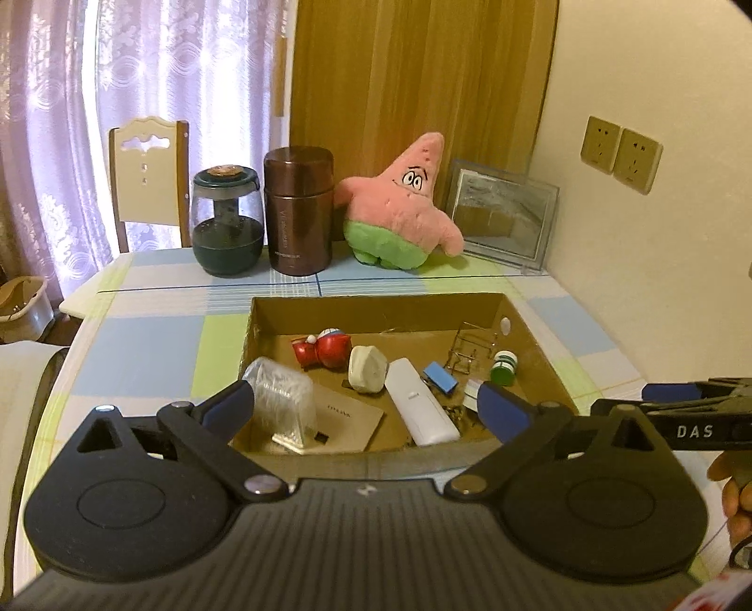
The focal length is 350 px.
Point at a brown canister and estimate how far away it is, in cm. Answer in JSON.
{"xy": [299, 212], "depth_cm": 50.5}
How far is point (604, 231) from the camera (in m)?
0.498
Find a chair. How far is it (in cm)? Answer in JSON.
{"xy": [146, 184], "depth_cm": 99.9}
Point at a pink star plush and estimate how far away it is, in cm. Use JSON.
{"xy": [399, 212], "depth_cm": 52.4}
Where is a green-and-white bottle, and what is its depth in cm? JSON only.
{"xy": [503, 367], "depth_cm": 39.3}
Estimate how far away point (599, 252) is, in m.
0.514
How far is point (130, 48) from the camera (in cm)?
84.5
